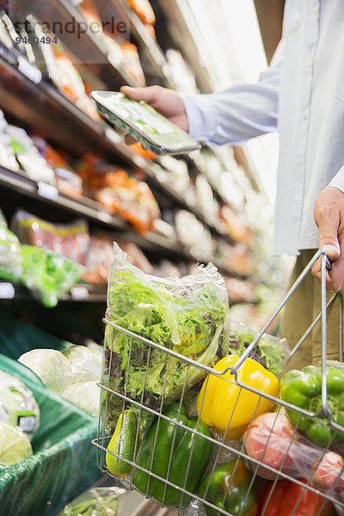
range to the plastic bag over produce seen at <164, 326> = 87 centimetres.
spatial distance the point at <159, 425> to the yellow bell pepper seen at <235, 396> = 11 centimetres.
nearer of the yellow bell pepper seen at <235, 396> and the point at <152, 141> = The yellow bell pepper seen at <235, 396>.
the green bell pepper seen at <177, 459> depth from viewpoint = 84 centimetres.
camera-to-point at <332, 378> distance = 79 centimetres.
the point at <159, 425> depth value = 87 centimetres.
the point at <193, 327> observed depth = 90 centimetres.
